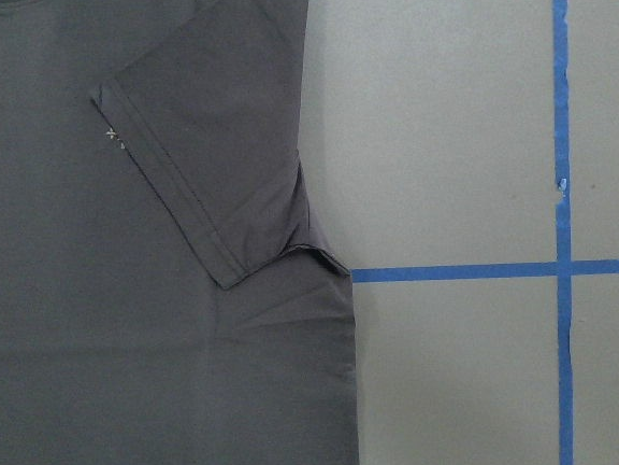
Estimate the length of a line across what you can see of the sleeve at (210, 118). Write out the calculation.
Actual size ≈ 19.6 cm
Edge pixels: (197, 12), (232, 284)
Size in pixels = √((232 − 197)² + (284 − 12)²) = 274 px
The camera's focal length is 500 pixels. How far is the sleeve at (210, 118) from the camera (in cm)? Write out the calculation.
Depth = focal length × actual size / size in pixels = 500 × 19.6 / 274 = 35.8 cm
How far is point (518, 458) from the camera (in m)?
0.358
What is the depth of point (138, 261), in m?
0.364
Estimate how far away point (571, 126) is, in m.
0.348
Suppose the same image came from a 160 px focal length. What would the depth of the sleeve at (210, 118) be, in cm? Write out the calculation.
Depth = focal length × actual size / size in pixels = 160 × 19.6 / 274 = 11.4 cm
